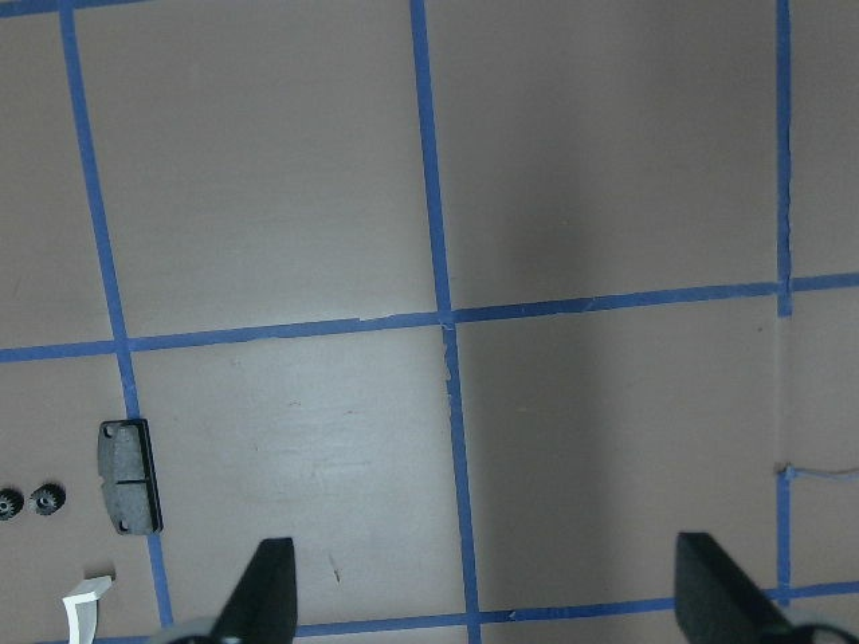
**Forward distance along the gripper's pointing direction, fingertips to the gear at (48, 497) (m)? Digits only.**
0.294

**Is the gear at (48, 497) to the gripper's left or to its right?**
left

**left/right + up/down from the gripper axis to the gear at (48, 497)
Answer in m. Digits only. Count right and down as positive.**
(-0.304, 0.107)

